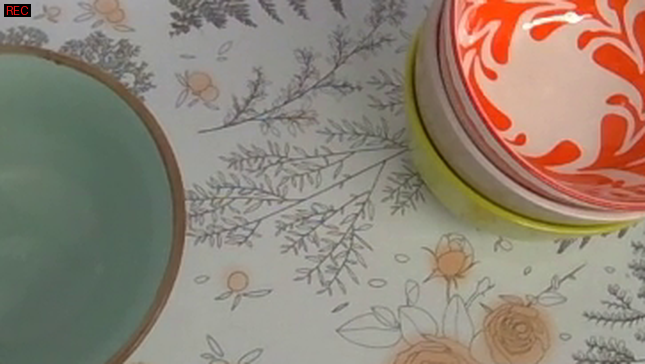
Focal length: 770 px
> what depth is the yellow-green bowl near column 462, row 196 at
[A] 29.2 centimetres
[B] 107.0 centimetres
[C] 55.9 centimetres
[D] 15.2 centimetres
[A]
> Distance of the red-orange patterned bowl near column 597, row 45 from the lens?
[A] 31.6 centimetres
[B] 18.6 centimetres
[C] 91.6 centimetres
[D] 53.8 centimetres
[A]
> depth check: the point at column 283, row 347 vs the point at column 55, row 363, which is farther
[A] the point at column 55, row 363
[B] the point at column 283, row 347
[B]
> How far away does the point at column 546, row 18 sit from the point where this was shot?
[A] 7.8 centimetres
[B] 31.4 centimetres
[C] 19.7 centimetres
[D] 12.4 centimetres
[B]
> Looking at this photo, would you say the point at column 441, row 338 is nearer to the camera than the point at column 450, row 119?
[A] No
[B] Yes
[A]
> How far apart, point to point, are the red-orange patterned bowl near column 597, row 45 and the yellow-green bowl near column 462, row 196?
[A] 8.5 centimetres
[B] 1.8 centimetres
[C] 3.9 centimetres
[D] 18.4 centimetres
[A]
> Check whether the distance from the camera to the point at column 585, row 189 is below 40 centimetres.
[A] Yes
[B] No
[A]
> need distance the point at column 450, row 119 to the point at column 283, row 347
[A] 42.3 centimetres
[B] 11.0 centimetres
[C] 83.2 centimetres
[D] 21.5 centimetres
[B]
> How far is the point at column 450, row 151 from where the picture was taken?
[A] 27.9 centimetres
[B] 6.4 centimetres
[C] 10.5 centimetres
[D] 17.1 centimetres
[A]
